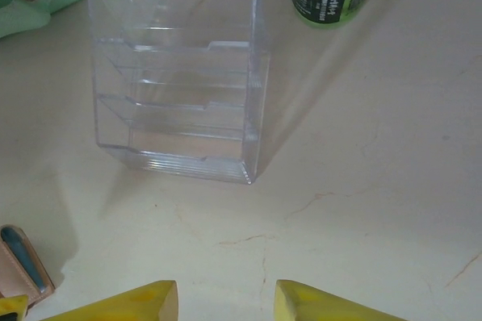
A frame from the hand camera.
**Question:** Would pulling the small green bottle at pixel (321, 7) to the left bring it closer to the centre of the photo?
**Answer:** yes

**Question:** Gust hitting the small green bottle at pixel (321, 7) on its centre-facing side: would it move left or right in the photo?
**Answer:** right

